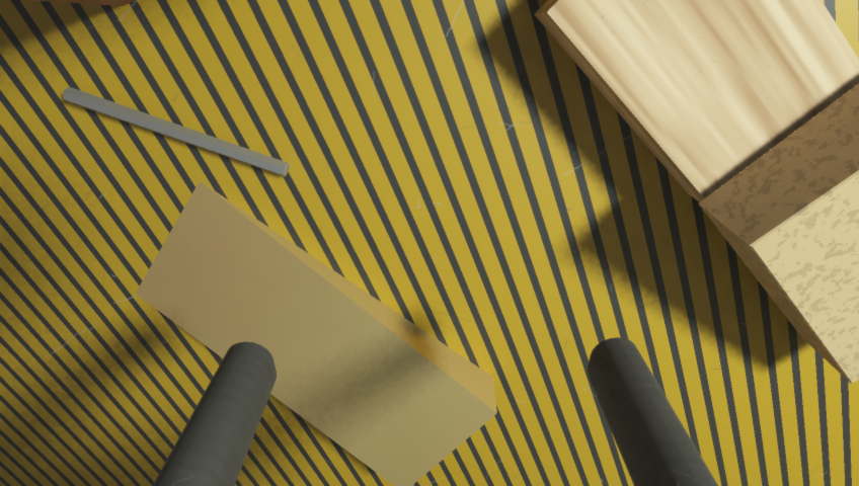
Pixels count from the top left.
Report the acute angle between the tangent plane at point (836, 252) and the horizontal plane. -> Approx. 15°.
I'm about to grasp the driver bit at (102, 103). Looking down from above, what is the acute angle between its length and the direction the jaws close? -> Approx. 20°.
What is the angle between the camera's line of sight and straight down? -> Approx. 25°.
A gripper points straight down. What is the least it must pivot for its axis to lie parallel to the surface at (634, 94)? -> Approx. 90°.
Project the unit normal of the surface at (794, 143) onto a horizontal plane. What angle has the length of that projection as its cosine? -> Approx. 15°.
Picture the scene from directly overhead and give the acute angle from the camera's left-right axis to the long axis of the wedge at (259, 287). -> Approx. 38°.
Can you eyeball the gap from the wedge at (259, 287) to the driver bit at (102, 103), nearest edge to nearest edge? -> Approx. 1.5 centimetres.
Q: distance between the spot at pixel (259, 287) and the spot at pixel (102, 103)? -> Approx. 8.6 centimetres.
